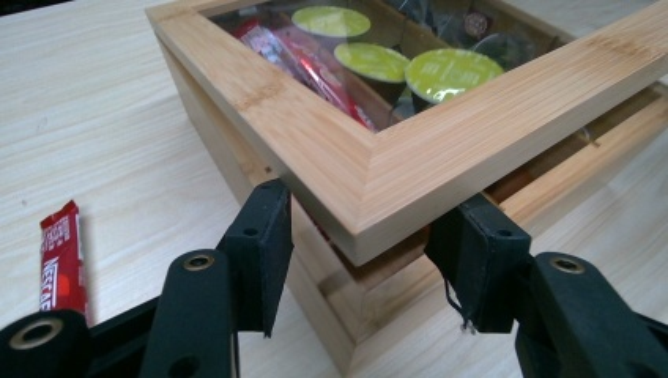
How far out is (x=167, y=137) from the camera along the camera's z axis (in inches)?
10.46

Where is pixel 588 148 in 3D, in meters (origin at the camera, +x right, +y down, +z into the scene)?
(0.121, -0.019, 0.161)

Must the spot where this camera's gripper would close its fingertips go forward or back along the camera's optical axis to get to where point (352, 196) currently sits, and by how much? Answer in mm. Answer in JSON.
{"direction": "back", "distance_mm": 34}

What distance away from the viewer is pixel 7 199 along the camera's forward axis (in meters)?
0.228

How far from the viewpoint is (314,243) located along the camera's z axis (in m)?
0.109

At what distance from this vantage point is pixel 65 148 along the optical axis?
25.7 cm

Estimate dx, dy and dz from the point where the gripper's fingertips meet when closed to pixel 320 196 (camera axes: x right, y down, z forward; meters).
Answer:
(-0.013, -0.006, -0.032)

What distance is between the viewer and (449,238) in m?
0.088

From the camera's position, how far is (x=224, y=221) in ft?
0.724

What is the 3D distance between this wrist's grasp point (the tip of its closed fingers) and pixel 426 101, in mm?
90

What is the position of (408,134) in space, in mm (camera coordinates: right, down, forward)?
(20, -15, 93)

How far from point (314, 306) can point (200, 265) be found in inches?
3.29

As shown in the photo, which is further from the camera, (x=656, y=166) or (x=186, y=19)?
(x=656, y=166)

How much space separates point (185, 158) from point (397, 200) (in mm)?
217

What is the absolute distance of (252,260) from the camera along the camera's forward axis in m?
0.072

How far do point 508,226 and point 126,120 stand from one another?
11.63 inches

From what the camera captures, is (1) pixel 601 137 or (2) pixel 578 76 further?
(1) pixel 601 137

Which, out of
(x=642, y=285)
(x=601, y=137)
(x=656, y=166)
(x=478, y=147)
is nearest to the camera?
(x=478, y=147)

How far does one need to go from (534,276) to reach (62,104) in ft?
1.182

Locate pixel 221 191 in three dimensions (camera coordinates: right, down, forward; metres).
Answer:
(-0.078, 0.001, 0.235)

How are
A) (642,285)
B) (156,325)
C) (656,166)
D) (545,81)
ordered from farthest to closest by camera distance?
(656,166) > (642,285) > (545,81) > (156,325)

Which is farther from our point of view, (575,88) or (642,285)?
(642,285)

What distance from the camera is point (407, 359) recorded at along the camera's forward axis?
0.174 m

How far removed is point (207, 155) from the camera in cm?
25.5

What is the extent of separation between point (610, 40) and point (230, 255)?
0.558ft

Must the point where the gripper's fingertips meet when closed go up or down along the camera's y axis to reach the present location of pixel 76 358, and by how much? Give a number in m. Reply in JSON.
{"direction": "down", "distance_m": 0.019}

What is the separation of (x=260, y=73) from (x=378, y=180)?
0.086 m
